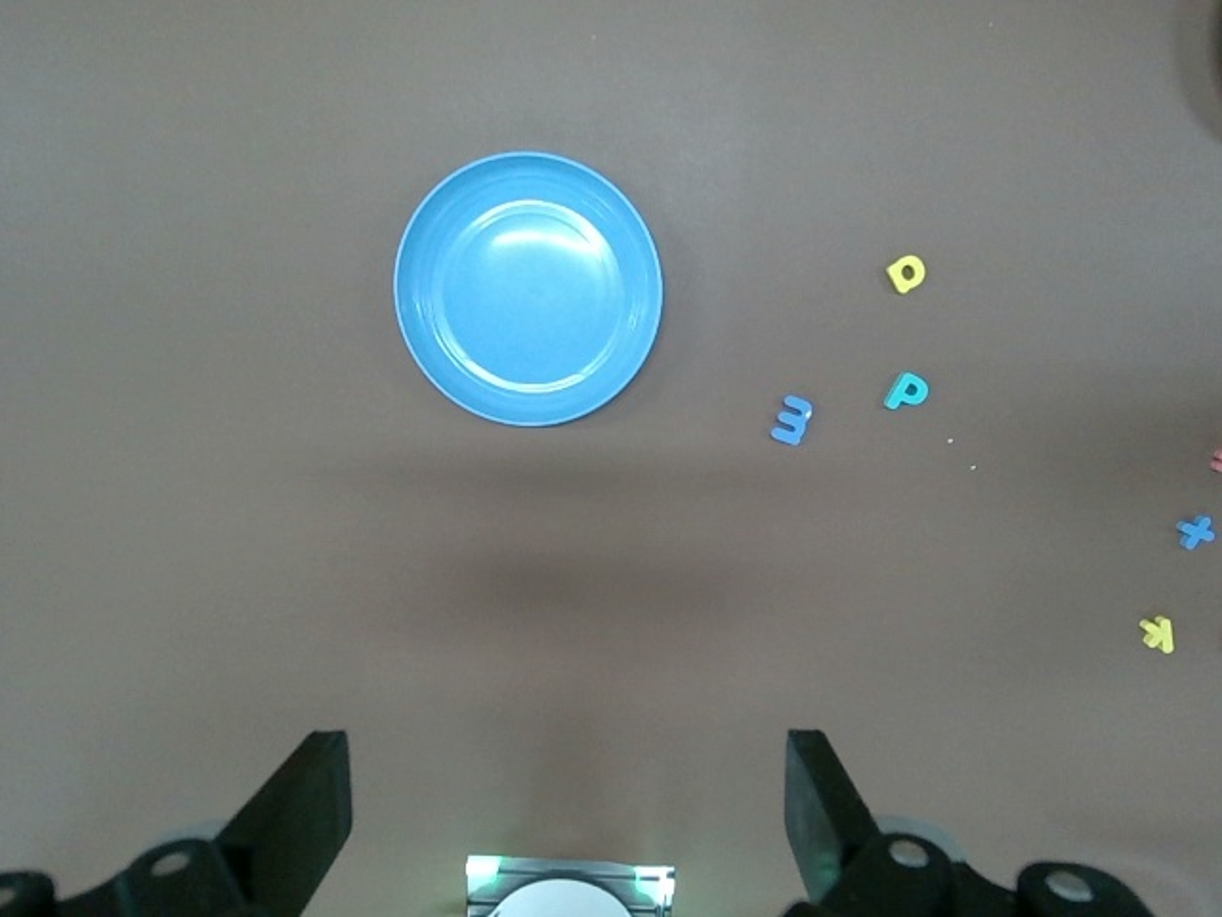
How wide should I open the fingers to get around the blue plate located at (527,272)? Round it. Don't use digits.
eight inches
So how far away from us is the blue plate located at (527,272) in this picture? Round it. Don't use digits.
twenty-two inches
